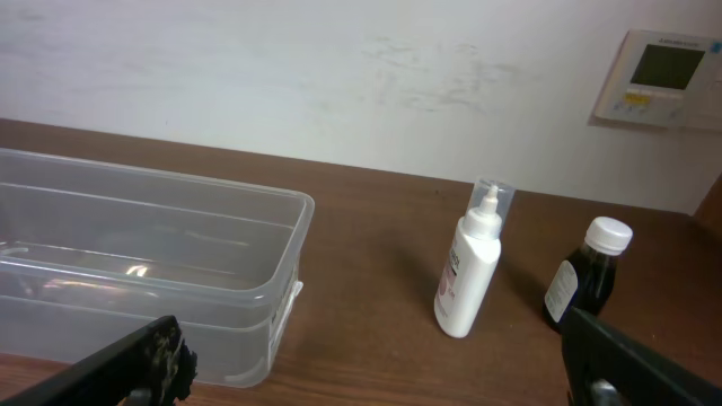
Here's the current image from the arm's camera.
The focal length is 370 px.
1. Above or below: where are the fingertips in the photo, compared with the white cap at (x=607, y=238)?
below
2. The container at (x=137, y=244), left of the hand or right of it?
left
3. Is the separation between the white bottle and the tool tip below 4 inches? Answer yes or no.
no
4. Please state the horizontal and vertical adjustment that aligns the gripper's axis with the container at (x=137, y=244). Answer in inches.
8.5 inches to the left and 4.4 inches down
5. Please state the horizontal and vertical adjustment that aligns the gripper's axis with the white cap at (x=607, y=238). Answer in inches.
8.0 inches to the right and 3.2 inches down
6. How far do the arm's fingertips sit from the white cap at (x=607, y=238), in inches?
11.4 inches
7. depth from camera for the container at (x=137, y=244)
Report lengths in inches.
13.8 inches
